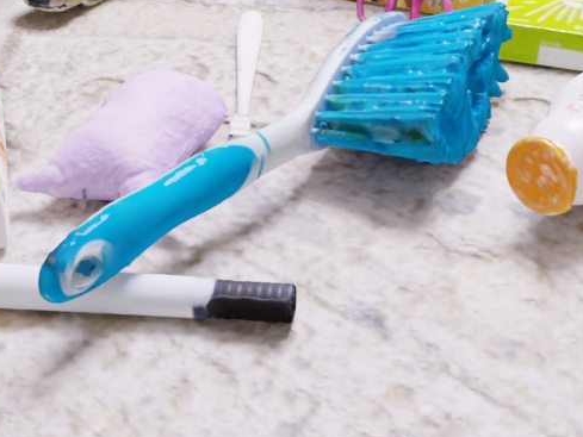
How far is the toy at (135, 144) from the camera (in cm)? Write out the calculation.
Opposite edges: (51, 196), (204, 82)
True size across the view ~ 9.2 cm
Size in pixels = sqrt((204 - 51)**2 + (196 - 82)**2) = 191 px
Focal length ~ 1090 px
Depth = focal length * true size / size in pixels = 1090 * 9.2 / 191 = 52.5 cm
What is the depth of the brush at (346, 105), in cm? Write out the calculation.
Opposite edges: (51, 254), (501, 93)
True size across the view ~ 22.0 cm
Size in pixels = sqrt((501 - 51)**2 + (254 - 93)**2) = 478 px
Depth = focal length * true size / size in pixels = 1090 * 22.0 / 478 = 50.2 cm
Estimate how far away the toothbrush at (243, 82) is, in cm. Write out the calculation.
Opposite edges: (251, 10), (240, 137)
True size across the view ~ 7.2 cm
Size in pixels = sqrt((251 - 240)**2 + (137 - 10)**2) = 127 px
Depth = focal length * true size / size in pixels = 1090 * 7.2 / 127 = 61.8 cm
